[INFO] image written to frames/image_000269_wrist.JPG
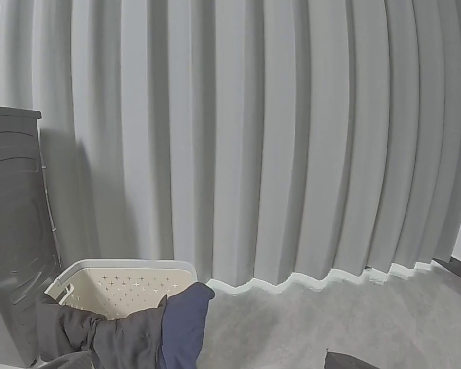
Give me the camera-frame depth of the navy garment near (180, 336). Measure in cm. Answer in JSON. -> {"answer_cm": 42.6}
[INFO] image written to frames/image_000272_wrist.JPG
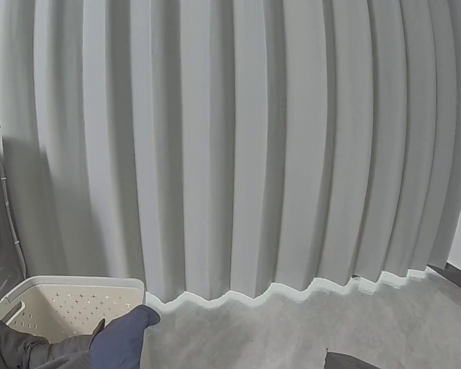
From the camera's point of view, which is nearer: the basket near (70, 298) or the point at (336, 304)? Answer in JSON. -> {"answer": "basket near (70, 298)"}
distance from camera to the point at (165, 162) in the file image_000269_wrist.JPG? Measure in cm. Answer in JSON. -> {"answer_cm": 104.2}
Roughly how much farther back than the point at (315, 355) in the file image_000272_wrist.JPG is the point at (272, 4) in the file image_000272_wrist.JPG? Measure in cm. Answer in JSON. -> {"answer_cm": 16.7}
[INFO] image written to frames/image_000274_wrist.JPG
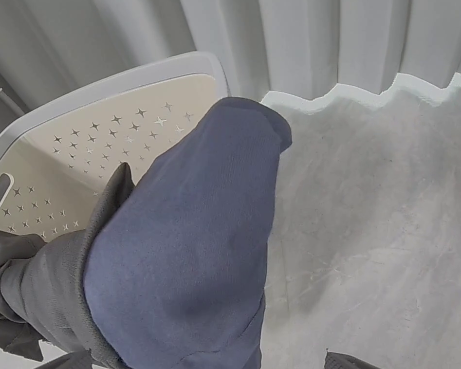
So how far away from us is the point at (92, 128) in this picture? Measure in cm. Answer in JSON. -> {"answer_cm": 34.7}
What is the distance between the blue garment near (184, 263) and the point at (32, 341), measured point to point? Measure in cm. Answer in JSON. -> {"answer_cm": 30.3}
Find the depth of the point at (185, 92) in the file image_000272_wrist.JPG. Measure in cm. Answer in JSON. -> {"answer_cm": 95.5}
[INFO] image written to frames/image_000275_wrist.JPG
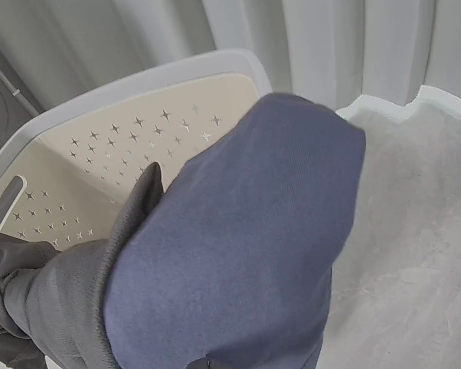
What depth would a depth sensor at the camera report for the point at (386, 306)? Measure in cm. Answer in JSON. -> {"answer_cm": 35.5}
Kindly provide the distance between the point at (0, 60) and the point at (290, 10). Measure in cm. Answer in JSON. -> {"answer_cm": 73.7}
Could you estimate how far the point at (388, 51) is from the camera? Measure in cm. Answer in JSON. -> {"answer_cm": 58.3}
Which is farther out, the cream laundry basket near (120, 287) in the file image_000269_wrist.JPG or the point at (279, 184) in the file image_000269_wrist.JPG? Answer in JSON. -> {"answer": "point at (279, 184) in the file image_000269_wrist.JPG"}
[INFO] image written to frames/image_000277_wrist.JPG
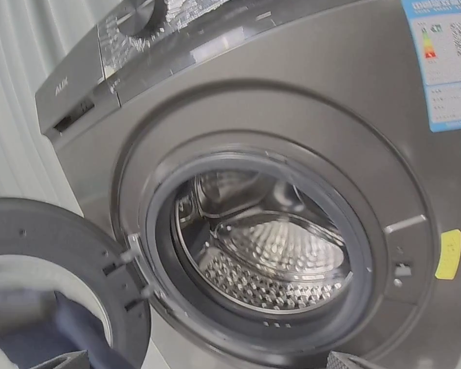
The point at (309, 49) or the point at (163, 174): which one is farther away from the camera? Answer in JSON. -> {"answer": "point at (163, 174)"}
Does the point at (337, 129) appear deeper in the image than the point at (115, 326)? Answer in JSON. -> {"answer": false}
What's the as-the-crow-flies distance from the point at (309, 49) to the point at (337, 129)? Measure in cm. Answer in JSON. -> {"answer_cm": 7.4}
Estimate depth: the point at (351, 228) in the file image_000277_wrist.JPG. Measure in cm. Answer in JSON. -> {"answer_cm": 24.4}
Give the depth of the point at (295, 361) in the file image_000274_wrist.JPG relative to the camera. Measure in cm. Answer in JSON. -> {"answer_cm": 34.1}
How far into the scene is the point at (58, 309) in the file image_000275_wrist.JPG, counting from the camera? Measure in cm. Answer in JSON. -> {"answer_cm": 9.5}
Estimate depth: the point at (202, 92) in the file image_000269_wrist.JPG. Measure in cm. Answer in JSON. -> {"answer_cm": 98.6}
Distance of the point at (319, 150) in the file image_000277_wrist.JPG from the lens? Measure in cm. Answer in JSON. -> {"answer_cm": 23.8}
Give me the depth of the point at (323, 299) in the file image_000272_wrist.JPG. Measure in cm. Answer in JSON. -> {"answer_cm": 110.1}
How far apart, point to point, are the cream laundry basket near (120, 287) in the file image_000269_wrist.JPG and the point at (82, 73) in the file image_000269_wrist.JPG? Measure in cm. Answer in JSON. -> {"answer_cm": 85.2}
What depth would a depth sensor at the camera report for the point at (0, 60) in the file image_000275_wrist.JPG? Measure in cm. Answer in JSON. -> {"answer_cm": 48.0}
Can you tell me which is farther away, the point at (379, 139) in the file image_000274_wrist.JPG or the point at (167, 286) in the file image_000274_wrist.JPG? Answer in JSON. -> {"answer": "point at (379, 139) in the file image_000274_wrist.JPG"}
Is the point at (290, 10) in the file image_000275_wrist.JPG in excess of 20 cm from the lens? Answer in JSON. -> {"answer": true}
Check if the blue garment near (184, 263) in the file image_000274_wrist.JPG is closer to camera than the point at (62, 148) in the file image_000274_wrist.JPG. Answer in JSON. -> {"answer": true}
